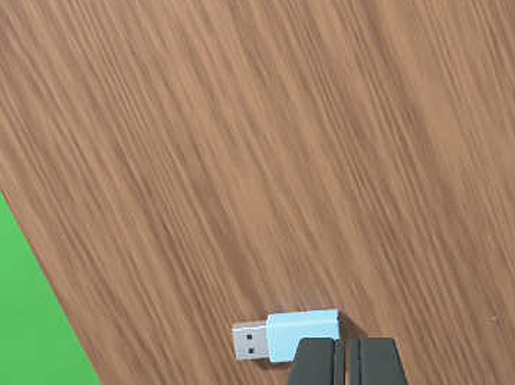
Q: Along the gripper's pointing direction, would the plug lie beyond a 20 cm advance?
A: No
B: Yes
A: A: No
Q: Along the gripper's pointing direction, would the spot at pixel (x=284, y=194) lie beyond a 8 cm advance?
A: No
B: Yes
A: B: Yes
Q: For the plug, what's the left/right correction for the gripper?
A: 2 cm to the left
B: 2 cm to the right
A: A: 2 cm to the left
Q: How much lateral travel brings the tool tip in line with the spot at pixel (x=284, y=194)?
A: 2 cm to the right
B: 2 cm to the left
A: B: 2 cm to the left
